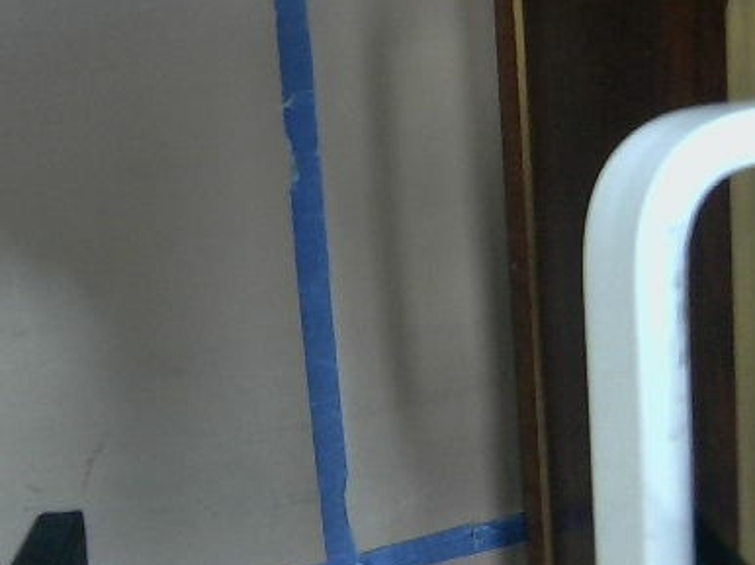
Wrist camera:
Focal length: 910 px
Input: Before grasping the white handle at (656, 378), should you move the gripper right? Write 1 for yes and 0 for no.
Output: 1
